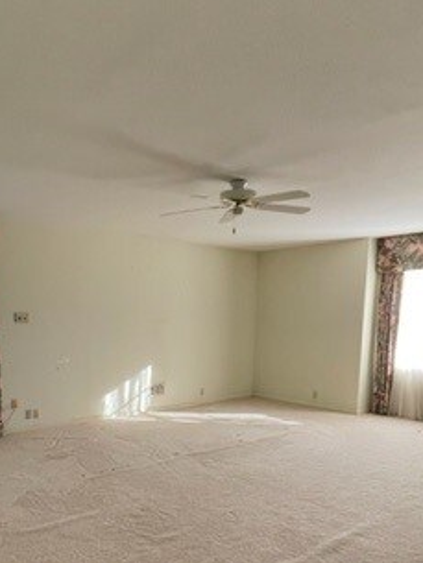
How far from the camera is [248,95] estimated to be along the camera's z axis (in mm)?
2535

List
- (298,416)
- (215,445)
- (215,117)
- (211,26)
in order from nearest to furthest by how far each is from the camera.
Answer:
1. (211,26)
2. (215,117)
3. (215,445)
4. (298,416)

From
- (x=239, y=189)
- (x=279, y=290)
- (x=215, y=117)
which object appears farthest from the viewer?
(x=279, y=290)

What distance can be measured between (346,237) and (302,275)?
916mm

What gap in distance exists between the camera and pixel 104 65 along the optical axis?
2.17 m

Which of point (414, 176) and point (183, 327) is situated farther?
point (183, 327)

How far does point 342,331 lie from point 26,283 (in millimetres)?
4160

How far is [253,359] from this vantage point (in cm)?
804

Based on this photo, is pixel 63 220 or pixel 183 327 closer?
pixel 63 220

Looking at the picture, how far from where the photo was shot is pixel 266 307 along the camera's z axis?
7.92 metres

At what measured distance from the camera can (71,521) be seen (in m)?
2.83

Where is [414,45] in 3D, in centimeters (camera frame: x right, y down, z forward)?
(72, -83, 219)

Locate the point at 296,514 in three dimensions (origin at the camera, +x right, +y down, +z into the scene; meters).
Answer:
(0.57, 1.58, 3.21)

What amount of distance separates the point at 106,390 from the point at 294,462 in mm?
2598

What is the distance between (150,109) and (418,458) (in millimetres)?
3953

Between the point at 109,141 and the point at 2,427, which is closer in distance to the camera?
the point at 109,141

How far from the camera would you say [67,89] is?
2.36 metres

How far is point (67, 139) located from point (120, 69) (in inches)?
33.3

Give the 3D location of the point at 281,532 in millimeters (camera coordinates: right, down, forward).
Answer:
(438, 1554, 2899)

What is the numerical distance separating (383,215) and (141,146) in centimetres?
304

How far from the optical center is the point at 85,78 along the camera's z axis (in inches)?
89.4

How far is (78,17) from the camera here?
186cm

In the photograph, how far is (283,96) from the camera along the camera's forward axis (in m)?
2.57
